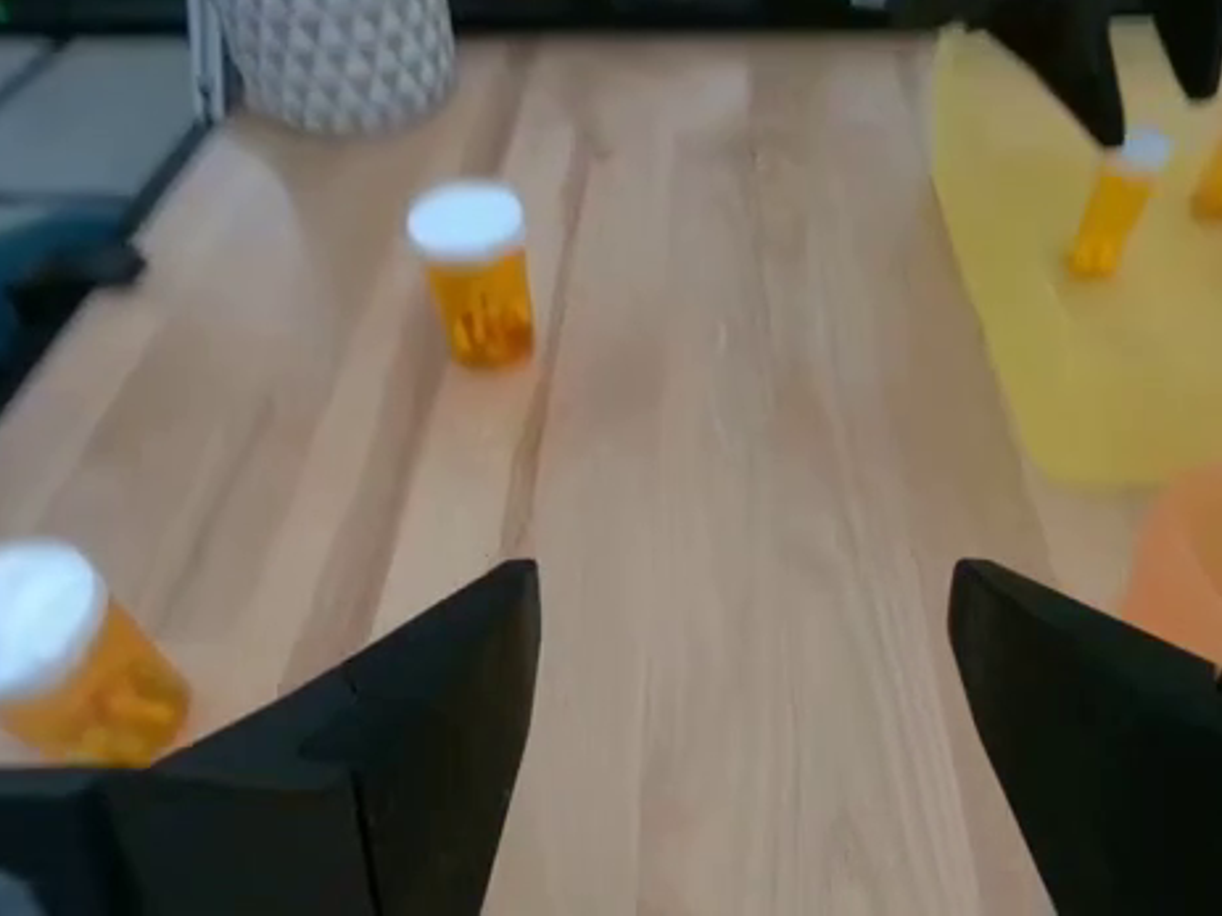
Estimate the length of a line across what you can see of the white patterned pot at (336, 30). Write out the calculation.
Real size ≈ 12.4 cm
Edges: (228, 50), (452, 50)
Apparent size = 452 - 228 = 224 px
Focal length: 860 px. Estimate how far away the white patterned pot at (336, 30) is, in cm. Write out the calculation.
Distance from the camera = focal length × real size / apparent size = 860 × 12.4 / 224 = 47.6 cm
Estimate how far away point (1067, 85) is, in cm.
34.3
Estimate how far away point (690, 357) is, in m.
0.371
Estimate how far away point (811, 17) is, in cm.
57.4
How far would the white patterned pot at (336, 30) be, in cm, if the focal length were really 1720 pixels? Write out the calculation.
Distance from the camera = focal length × real size / apparent size = 1720 × 12.4 / 224 = 95.2 cm
